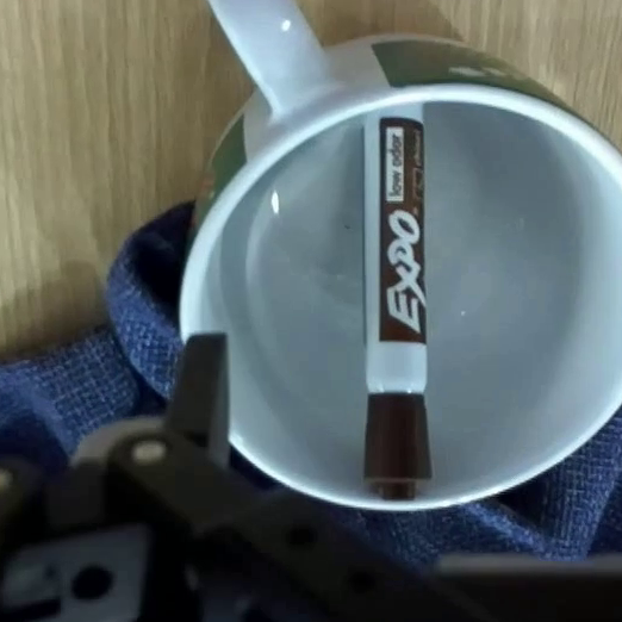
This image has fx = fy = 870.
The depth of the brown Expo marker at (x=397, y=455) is 22.7 centimetres.
